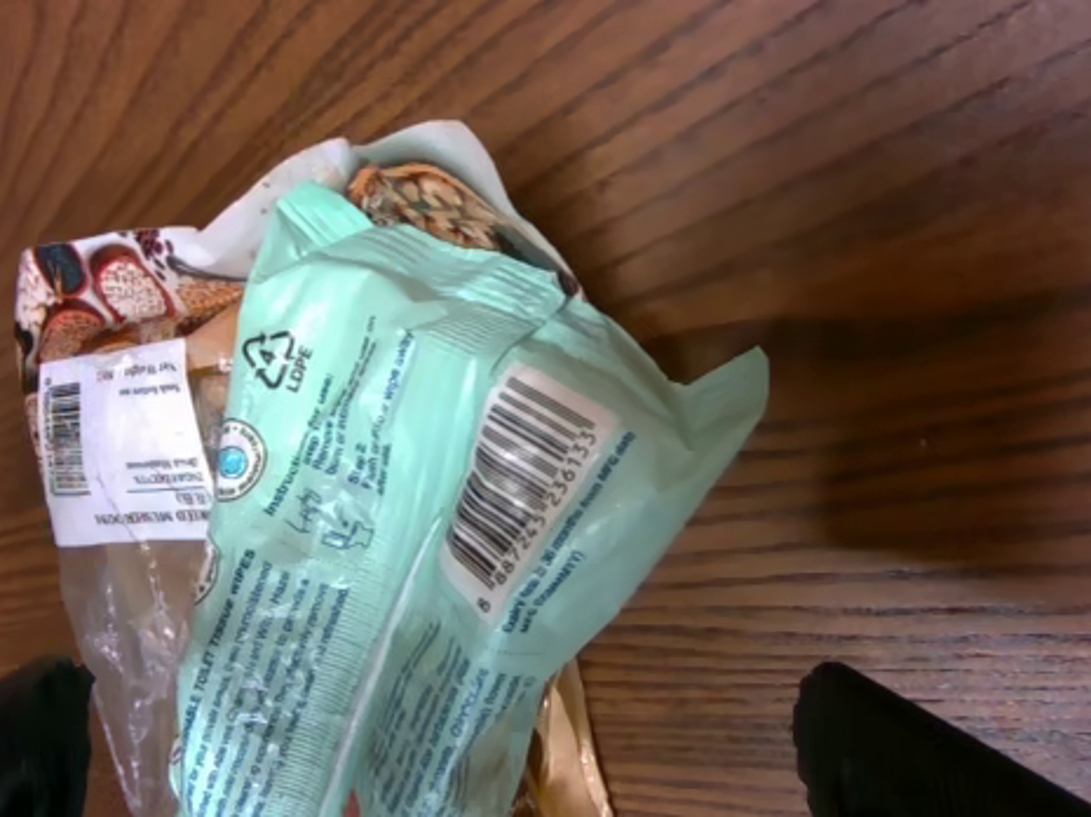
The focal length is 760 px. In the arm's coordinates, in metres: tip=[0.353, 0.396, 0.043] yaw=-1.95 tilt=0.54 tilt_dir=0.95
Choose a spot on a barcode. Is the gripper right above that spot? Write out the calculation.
Barcode: at (526, 470)
Where the gripper would land: (462, 696)
Gap right in the image ~ 0.003 m
Gap up in the image ~ 0.027 m
Image right, in the arm's axes = (cos(yaw), sin(yaw)) = (cos(-1.95), sin(-1.95)) = (-0.370, -0.929)
Image up, in the arm's axes = (-sin(yaw), cos(yaw)) = (0.929, -0.370)
Move = gap right * image right + gap up * image up = 0.003 * (-0.370, -0.929) + 0.027 * (0.929, -0.370) = (0.024, -0.013) m
Goal = tip + move = (0.353, 0.396) + (0.024, -0.013) = (0.377, 0.383) m
Distance to move = sqrt(0.024**2 + (-0.013)**2) = 0.027 m
Lined up (within 0.02 m)? 0.027 >= 0.02, so no
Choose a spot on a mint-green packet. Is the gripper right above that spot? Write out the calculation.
Mint-green packet: at (400, 517)
Where the gripper would land: (462, 696)
Gap right in the image ~ -0.019 m
Gap up in the image ~ 0.015 m
Image right, in the arm's axes = (cos(yaw), sin(yaw)) = (cos(-1.95), sin(-1.95)) = (-0.370, -0.929)
Image up, in the arm's axes = (-sin(yaw), cos(yaw)) = (0.929, -0.370)
Move = gap right * image right + gap up * image up = -0.019 * (-0.370, -0.929) + 0.015 * (0.929, -0.370) = (0.021, 0.012) m
Goal = tip + move = (0.353, 0.396) + (0.021, 0.012) = (0.374, 0.408) m
Distance to move = sqrt(0.021**2 + 0.012**2) = 0.024 m
Lined up (within 0.02 m)? 0.024 >= 0.02, so no
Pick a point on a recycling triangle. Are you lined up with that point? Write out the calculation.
Recycling triangle: at (275, 355)
Where the gripper would land: (462, 696)
Gap right in the image ~ -0.043 m
Gap up in the image ~ 0.036 m
Image right, in the arm's axes = (cos(yaw), sin(yaw)) = (cos(-1.95), sin(-1.95)) = (-0.370, -0.929)
Image up, in the arm's axes = (-sin(yaw), cos(yaw)) = (0.929, -0.370)
Move = gap right * image right + gap up * image up = -0.043 * (-0.370, -0.929) + 0.036 * (0.929, -0.370) = (0.049, 0.027) m
Goal = tip + move = (0.353, 0.396) + (0.049, 0.027) = (0.402, 0.423) m
Distance to move = sqrt(0.049**2 + 0.027**2) = 0.056 m
Lined up (within 0.02 m)? 0.056 >= 0.02, so no
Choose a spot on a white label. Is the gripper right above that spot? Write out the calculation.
White label: at (120, 447)
Where the gripper would land: (462, 696)
Gap right in the image ~ -0.089 m
Gap up in the image ~ 0.011 m
Image right, in the arm's axes = (cos(yaw), sin(yaw)) = (cos(-1.95), sin(-1.95)) = (-0.370, -0.929)
Image up, in the arm's axes = (-sin(yaw), cos(yaw)) = (0.929, -0.370)
Move = gap right * image right + gap up * image up = -0.089 * (-0.370, -0.929) + 0.011 * (0.929, -0.370) = (0.043, 0.079) m
Goal = tip + move = (0.353, 0.396) + (0.043, 0.079) = (0.396, 0.475) m
Distance to move = sqrt(0.043**2 + 0.079**2) = 0.090 m
Lined up (within 0.02 m)? 0.090 >= 0.02, so no
